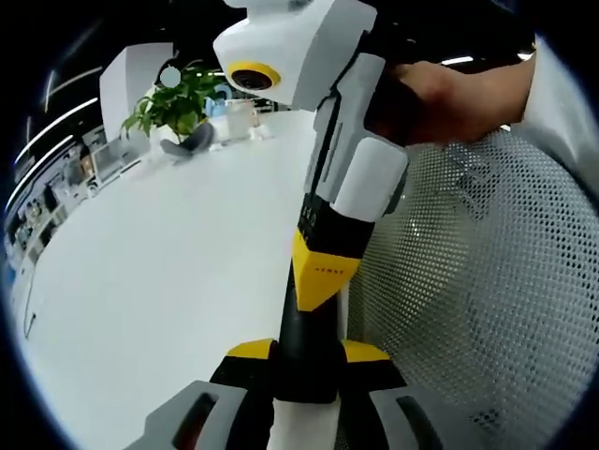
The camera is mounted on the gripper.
the slim black remote @ 301,328 distance from lens (centimeters) ... 11
lens-to-potted plant @ 178,103 distance (centimeters) ... 38
depth reading for the big white table @ 169,262 (centimeters) ... 18
camera depth of the point at 328,123 (centimeters) ... 8
the point at 304,159 depth estimate (centimeters) ... 37
camera-to-point at 227,345 distance (centimeters) ... 12
measured distance the potted plant @ 178,103 to the slim black remote @ 301,328 (centimeters) ... 66
